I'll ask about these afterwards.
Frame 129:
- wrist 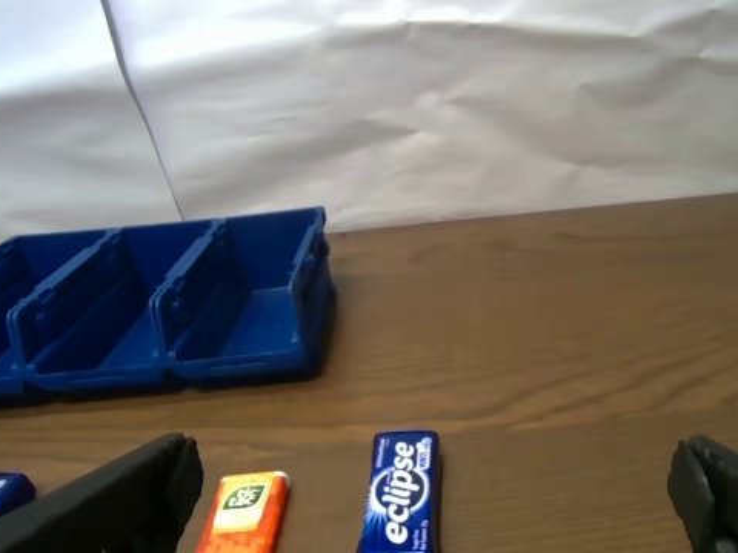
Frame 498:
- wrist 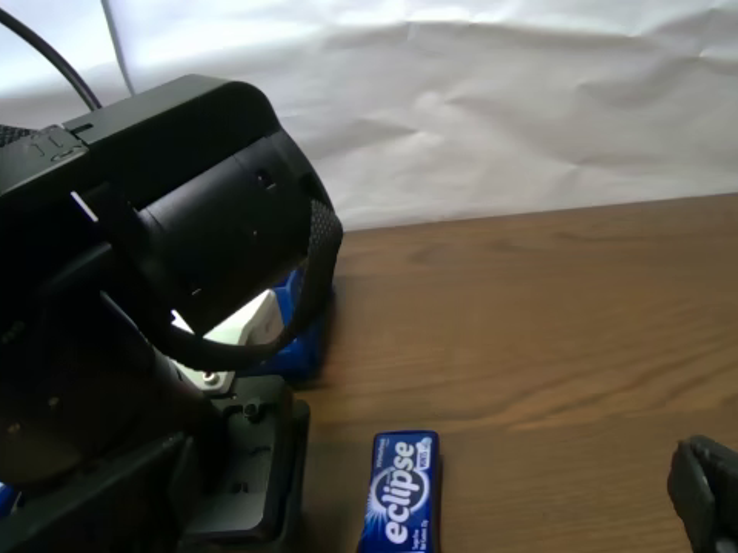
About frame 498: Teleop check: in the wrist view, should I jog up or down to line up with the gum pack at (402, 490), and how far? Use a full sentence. Seen from the wrist camera, the gum pack at (402, 490) sits off the gripper axis vertically, at 0.147 meters down.
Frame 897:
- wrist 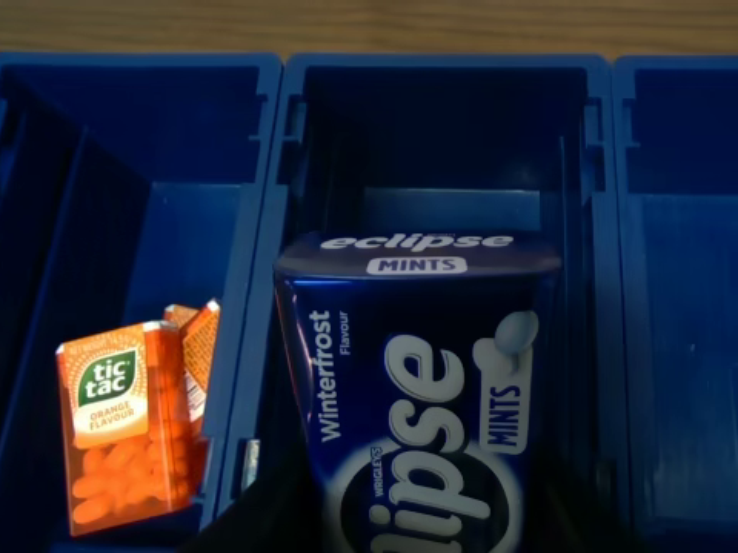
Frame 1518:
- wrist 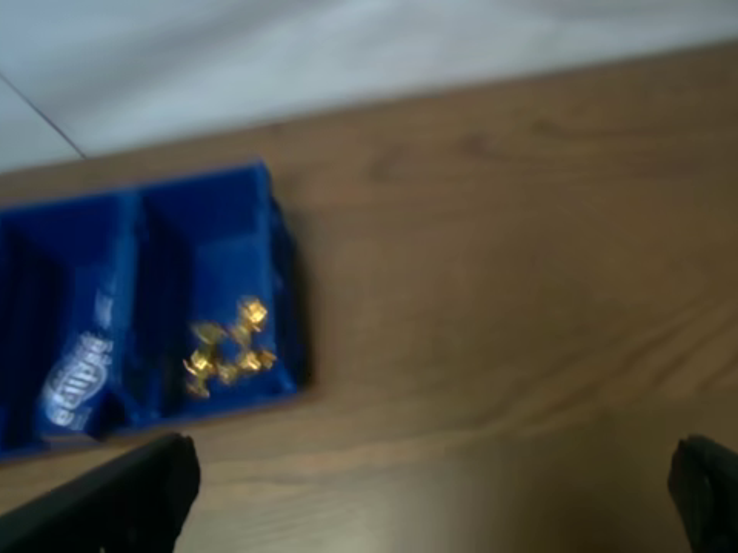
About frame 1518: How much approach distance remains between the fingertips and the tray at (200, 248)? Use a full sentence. The remaining forward travel before the fingers are even with the tray at (200, 248) is 0.312 meters.
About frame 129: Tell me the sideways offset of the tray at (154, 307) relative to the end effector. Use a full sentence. Centering the tool tip on the tray at (154, 307) calls for a sideways translation of 0.203 meters left.
